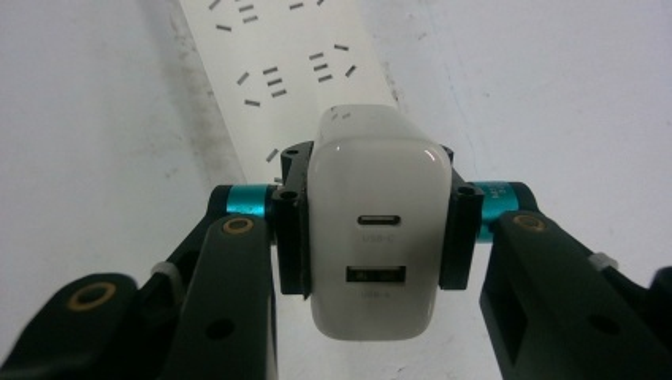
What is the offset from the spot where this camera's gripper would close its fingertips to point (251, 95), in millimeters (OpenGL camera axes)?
(-51, 54, -61)

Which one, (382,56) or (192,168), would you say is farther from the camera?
(382,56)

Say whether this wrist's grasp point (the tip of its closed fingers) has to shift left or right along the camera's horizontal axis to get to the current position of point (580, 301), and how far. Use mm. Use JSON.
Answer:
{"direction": "right", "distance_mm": 31}

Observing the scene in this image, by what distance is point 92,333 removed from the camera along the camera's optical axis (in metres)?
0.05

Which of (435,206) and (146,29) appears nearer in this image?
(435,206)

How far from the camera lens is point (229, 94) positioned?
0.563 feet

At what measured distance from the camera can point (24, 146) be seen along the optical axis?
0.18 meters

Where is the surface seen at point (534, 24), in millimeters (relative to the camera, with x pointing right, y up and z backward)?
(137, 113, -234)

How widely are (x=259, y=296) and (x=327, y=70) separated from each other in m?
0.15

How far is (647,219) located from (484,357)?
147 millimetres

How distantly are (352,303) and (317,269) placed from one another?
1.3 cm

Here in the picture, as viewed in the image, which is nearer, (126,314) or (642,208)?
(126,314)

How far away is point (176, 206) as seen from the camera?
19.0 centimetres

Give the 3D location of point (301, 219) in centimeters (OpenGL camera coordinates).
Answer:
(-0.8, -0.7, -8.6)

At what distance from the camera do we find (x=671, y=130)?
23.9cm

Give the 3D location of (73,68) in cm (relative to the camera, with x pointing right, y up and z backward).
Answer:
(-14.6, 6.8, -19.1)

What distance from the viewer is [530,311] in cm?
5.9

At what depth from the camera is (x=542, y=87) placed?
9.03 inches

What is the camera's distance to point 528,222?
77mm

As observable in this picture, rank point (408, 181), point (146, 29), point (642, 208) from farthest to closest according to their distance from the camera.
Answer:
point (642, 208)
point (146, 29)
point (408, 181)

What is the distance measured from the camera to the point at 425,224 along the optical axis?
8.3 centimetres

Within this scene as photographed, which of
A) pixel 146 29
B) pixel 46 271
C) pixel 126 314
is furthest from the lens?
pixel 146 29

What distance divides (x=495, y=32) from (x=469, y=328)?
0.19m

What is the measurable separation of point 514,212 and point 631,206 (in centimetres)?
21.4

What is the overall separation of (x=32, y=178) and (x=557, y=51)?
33.0 centimetres

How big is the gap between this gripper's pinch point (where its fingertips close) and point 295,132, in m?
0.08

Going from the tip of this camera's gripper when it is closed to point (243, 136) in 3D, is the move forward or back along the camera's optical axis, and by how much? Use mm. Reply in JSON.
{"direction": "forward", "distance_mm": 58}
